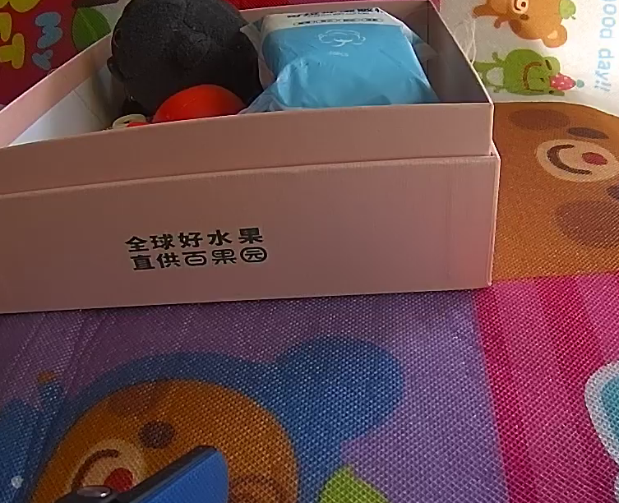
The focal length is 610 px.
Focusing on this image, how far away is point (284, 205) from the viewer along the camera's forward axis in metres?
0.195

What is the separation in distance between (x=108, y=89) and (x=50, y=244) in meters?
0.158

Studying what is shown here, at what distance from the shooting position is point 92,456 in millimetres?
165

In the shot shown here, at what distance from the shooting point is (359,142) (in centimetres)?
18.4

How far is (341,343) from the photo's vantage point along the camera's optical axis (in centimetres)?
19.4

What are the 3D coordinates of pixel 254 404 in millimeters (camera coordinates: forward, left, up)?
(176, 17, -44)

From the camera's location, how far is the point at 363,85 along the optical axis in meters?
0.218

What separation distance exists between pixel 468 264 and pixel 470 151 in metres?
0.040

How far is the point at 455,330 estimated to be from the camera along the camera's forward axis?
0.192 metres

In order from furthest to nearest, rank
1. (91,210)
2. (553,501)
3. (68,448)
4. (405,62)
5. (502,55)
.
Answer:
(502,55) > (405,62) > (91,210) > (68,448) > (553,501)

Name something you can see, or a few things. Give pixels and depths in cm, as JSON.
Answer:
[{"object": "pink box", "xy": [223, 232], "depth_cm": 20.1}, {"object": "black plush", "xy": [182, 39], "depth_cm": 28.2}, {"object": "play mat", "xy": [502, 371], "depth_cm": 17.3}]

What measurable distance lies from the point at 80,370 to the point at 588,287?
7.04 inches

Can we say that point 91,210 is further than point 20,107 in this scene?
No

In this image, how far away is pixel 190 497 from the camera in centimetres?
11.0

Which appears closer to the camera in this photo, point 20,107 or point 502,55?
point 20,107

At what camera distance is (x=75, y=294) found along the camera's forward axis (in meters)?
0.218

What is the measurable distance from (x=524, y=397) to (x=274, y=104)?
0.426 feet

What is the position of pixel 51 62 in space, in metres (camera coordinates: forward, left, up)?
(0.414, 0.196, 0.141)
